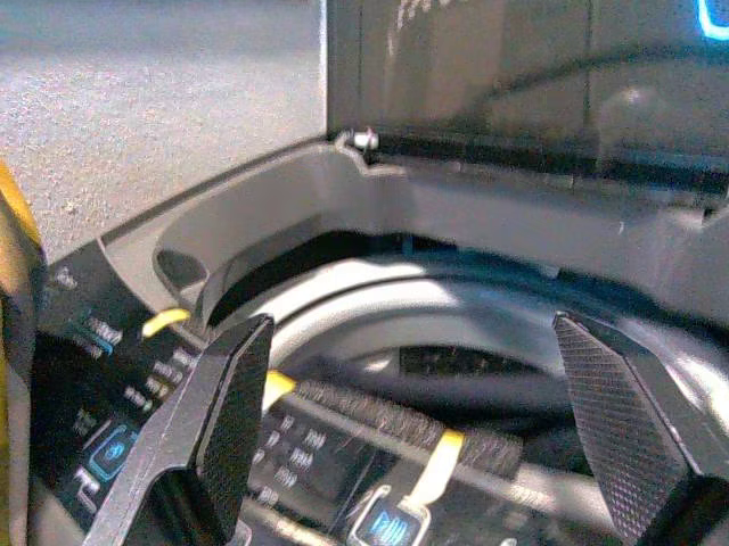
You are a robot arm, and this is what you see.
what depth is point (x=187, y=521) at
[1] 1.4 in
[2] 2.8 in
[2]

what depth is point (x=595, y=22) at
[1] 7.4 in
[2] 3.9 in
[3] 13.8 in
[3]

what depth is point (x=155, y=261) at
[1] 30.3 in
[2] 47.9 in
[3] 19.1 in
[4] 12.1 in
[4]

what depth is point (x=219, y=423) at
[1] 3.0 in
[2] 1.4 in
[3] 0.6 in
[1]

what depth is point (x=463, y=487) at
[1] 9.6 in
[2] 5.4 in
[2]

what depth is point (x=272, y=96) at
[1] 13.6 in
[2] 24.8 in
[2]

